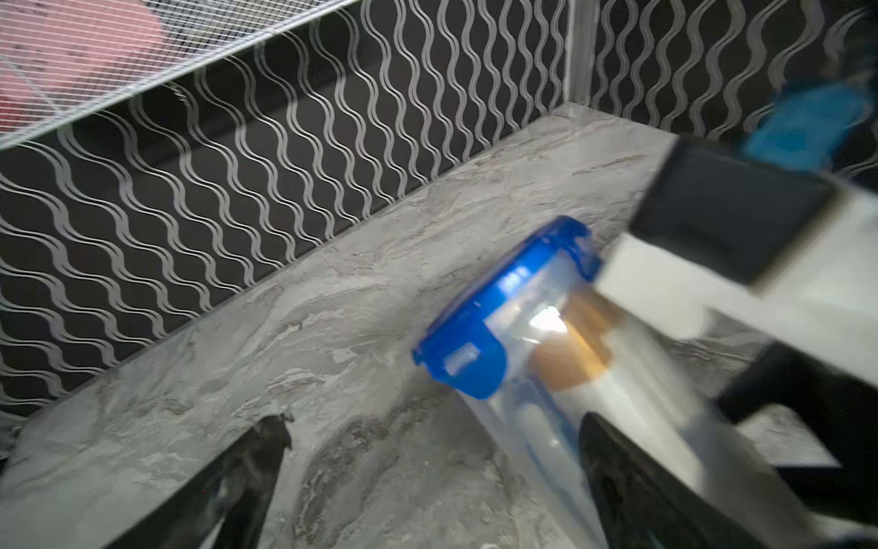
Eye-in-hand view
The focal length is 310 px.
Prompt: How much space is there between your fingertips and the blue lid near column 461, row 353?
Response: 2.5 cm.

